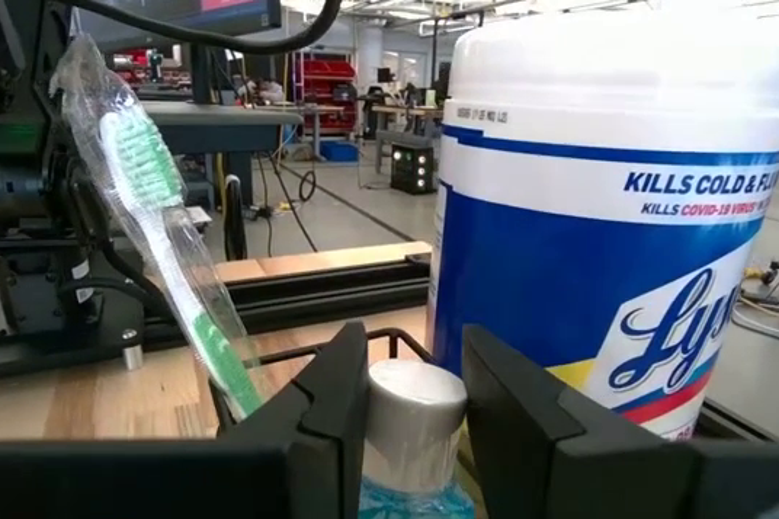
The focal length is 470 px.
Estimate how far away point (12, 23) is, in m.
0.242
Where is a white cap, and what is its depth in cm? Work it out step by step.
Position in the image: (416, 391)
Edge pixels: (410, 492), (419, 362)
Apparent span = √((419 − 410)² + (492 − 362)²) = 130 px
Real span ≈ 2.6 cm
Depth = focal length × real span / apparent span = 470 × 2.6 / 130 = 9.4 cm
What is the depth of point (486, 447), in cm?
8.4
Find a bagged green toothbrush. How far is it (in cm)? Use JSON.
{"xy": [118, 140], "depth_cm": 11.1}
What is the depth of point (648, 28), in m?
0.120
